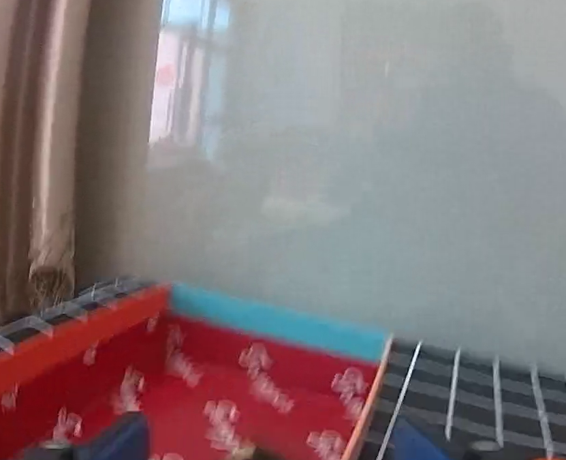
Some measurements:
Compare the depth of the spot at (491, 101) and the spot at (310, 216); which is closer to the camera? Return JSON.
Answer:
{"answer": "spot at (491, 101)"}
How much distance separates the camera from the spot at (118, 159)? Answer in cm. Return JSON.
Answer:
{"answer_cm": 63}
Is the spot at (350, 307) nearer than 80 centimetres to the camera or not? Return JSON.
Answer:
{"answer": true}
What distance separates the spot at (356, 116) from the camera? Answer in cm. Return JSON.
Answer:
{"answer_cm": 53}
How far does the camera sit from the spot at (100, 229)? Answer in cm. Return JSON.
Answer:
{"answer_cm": 65}
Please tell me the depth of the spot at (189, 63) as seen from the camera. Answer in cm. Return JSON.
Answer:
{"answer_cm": 58}
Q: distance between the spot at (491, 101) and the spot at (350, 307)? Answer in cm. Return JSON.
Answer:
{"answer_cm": 27}
